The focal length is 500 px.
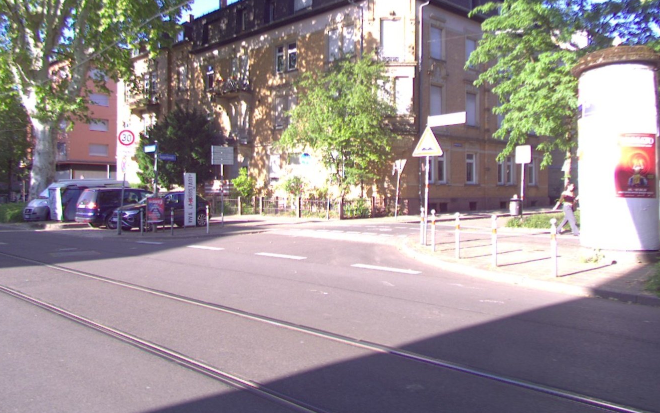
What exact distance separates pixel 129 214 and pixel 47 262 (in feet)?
27.9

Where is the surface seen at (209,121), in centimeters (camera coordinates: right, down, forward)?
(-915, -624, 3739)

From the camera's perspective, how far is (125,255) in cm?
1255

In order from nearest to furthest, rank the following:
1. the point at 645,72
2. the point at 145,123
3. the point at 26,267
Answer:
1. the point at 645,72
2. the point at 26,267
3. the point at 145,123

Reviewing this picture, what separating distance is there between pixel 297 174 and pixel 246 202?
12.2 feet

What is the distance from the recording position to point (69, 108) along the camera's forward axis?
2677cm

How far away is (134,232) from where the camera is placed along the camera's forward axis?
20729 mm

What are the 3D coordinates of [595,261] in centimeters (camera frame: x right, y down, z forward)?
(520, 104, 982)

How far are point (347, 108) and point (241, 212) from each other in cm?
946

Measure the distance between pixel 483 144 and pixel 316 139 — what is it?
12.4 meters

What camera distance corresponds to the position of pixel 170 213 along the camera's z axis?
17.0m

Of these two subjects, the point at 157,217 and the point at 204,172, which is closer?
the point at 157,217

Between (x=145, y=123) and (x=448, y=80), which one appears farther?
(x=145, y=123)

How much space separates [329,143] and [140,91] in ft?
65.9

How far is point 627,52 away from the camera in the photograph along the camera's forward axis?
944 cm

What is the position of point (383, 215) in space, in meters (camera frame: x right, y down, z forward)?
(2.77, 0.46, 25.90)

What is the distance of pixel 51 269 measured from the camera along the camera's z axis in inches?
398

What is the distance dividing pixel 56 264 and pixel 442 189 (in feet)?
71.9

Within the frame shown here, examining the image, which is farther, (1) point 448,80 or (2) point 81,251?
(1) point 448,80

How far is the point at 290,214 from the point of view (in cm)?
2909

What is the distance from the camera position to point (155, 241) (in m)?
16.9

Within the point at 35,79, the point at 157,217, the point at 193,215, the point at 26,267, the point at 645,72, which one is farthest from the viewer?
the point at 35,79

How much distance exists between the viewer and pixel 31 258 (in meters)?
11.8
